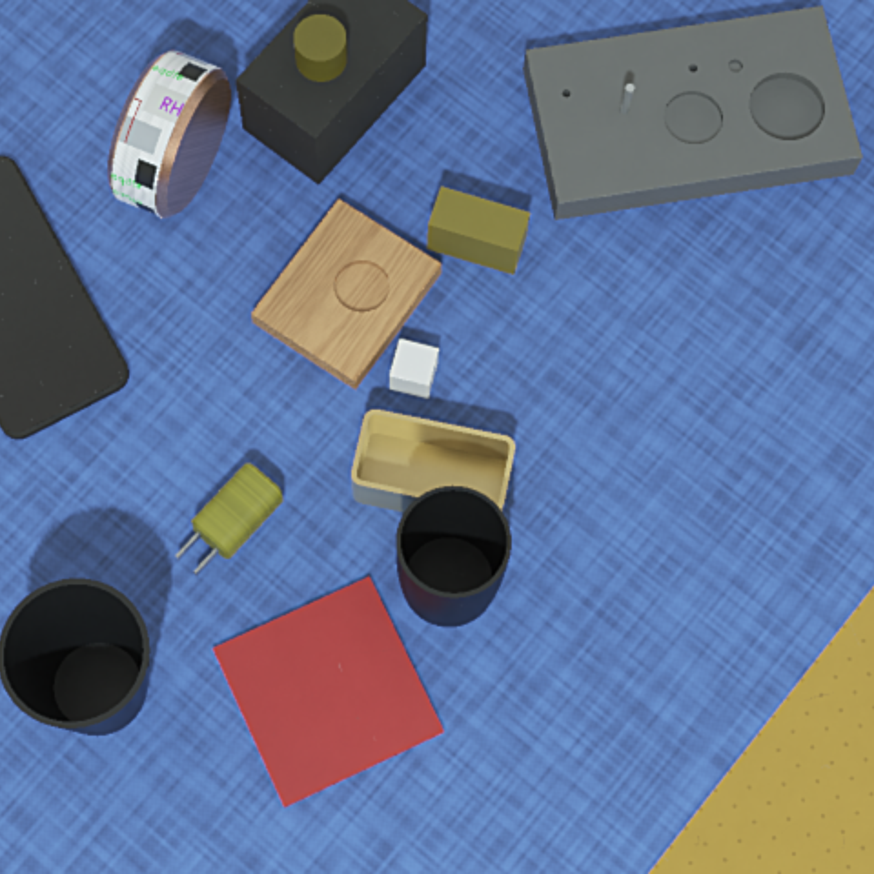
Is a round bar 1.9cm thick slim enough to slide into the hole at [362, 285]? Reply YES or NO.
YES

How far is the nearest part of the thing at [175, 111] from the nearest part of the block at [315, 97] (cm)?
0.5

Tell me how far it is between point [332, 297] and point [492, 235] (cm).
9.2

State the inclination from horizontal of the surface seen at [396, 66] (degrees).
90

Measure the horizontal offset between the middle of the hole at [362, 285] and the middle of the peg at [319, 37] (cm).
11.5

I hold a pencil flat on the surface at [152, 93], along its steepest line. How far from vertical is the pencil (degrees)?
90

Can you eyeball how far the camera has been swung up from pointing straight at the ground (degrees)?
18

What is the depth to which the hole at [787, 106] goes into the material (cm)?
0.7

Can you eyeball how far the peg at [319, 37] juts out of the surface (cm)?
2.2

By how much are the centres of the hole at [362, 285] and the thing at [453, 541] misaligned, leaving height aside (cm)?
16.5

